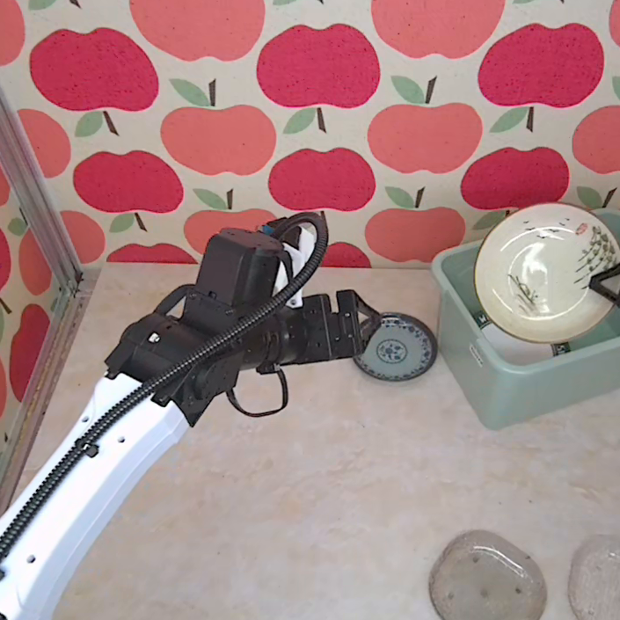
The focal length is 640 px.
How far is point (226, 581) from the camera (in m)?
0.867
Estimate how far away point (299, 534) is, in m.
0.914
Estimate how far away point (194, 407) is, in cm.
50.1
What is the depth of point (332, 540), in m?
0.910
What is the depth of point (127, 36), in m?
0.929
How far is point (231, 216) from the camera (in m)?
1.171
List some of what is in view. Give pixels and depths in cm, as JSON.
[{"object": "grey glass plate", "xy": [486, 589], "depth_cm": 86.7}]
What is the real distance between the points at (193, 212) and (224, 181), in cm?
9.8
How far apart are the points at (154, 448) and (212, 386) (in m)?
0.063
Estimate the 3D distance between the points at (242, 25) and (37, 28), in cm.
29.2
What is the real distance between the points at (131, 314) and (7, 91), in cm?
40.7
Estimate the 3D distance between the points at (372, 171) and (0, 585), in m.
0.874
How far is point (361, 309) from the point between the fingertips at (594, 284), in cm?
32.0
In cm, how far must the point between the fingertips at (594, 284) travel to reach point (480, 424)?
32.3
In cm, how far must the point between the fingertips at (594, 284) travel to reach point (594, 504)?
35.2
